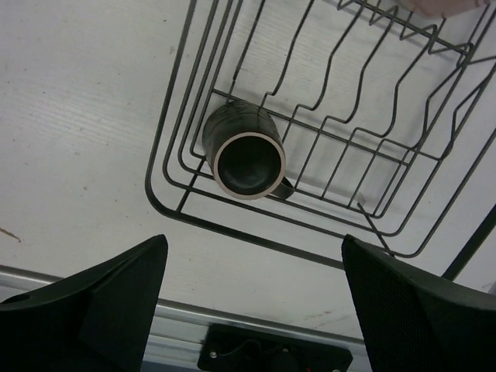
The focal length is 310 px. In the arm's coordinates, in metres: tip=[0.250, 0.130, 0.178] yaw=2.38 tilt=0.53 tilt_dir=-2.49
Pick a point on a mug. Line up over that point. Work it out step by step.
Mug: pixel (242, 142)
Where the gripper would land: (243, 182)
Error right in the image ≈ -0.001 m
Error up in the image ≈ 0.027 m
Image right, in the arm's axes = (cos(yaw), sin(yaw)) = (cos(2.38), sin(2.38)) = (-0.724, 0.690)
Image up, in the arm's axes = (-sin(yaw), cos(yaw)) = (-0.690, -0.724)
Move = error right × image right + error up × image up = -0.001 × (-0.724, 0.690) + 0.027 × (-0.690, -0.724) = (-0.018, -0.020) m
Goal = tip + move = (0.250, 0.130) + (-0.018, -0.020) = (0.232, 0.110) m
Length of the move = √((-0.018)² + (-0.020)²) = 0.027 m
Lined up to begin with (within 0.02 m)? 0.027 ≥ 0.02, so no
